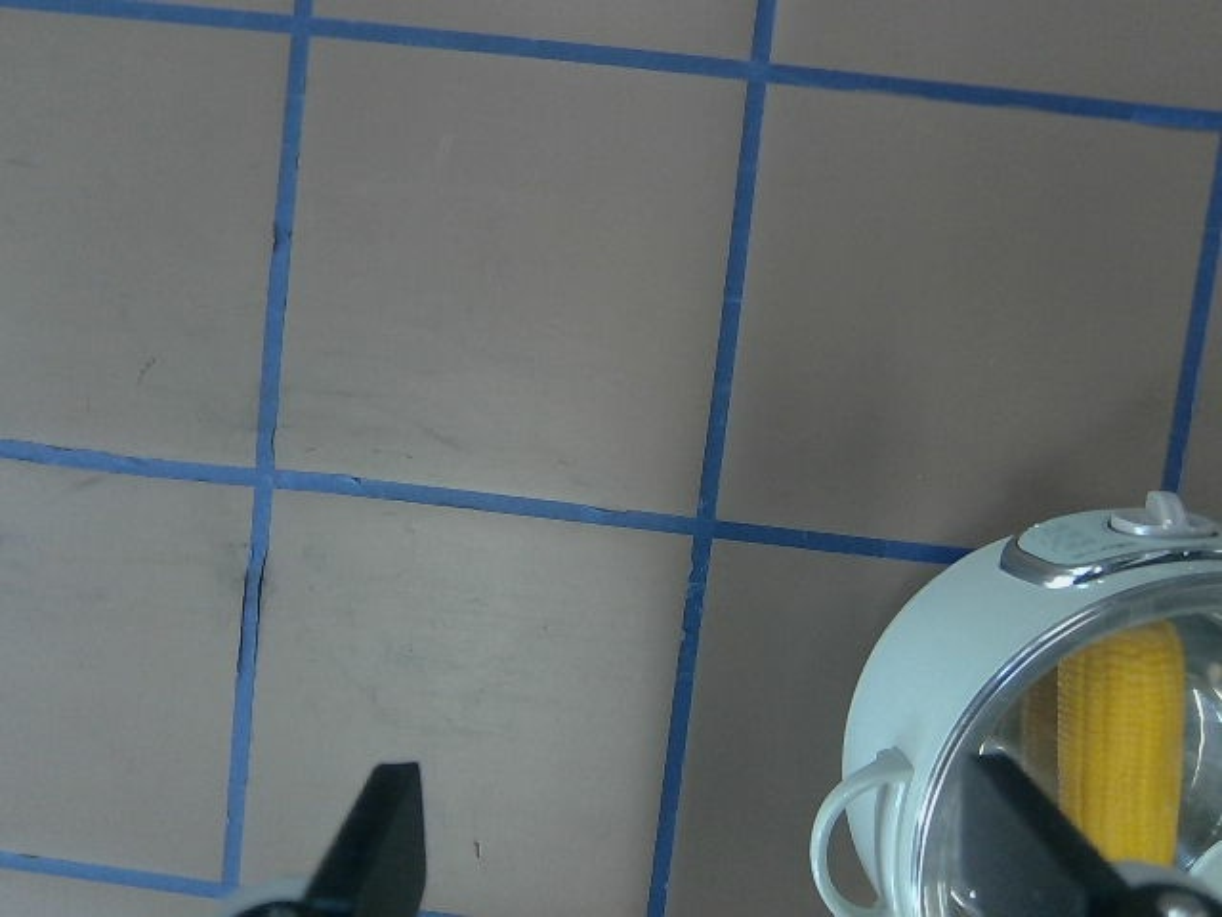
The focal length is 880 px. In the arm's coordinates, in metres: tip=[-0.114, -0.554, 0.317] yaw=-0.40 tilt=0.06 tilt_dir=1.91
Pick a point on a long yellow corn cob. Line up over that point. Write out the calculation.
Long yellow corn cob: at (1121, 686)
Going straight down, the gripper lands at: (663, 532)
Offset right in the picture: about 0.196 m
Offset up in the picture: about -0.054 m
Picture right, in the arm's axes = (cos(yaw), sin(yaw)) = (cos(-0.40), sin(-0.40)) = (0.921, -0.389)
Picture up, in the arm's axes = (-sin(yaw), cos(yaw)) = (0.389, 0.921)
Move = offset right * picture right + offset up * picture up = 0.196 * (0.921, -0.389) + (-0.054) * (0.389, 0.921) = (0.160, -0.126) m
Goal = tip + move = (-0.114, -0.554) + (0.160, -0.126) = (0.046, -0.680) m
Distance to move = sqrt(0.160^2 + (-0.126)^2) = 0.204 m
Lined up already (within 0.02 m)? 0.204 >= 0.02, so no
